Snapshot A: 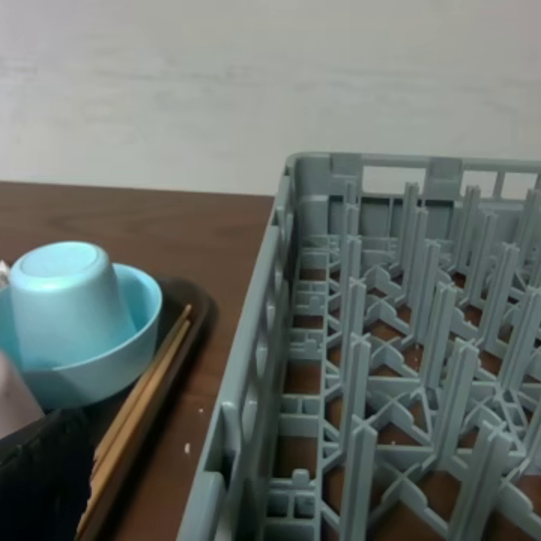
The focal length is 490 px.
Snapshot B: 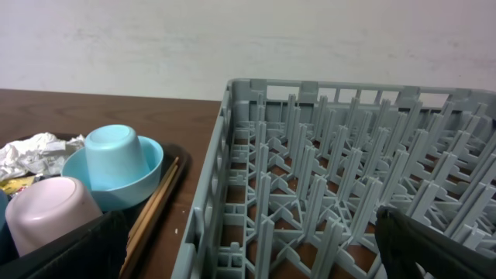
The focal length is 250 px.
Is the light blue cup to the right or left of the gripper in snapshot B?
left
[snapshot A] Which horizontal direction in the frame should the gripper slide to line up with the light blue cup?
left
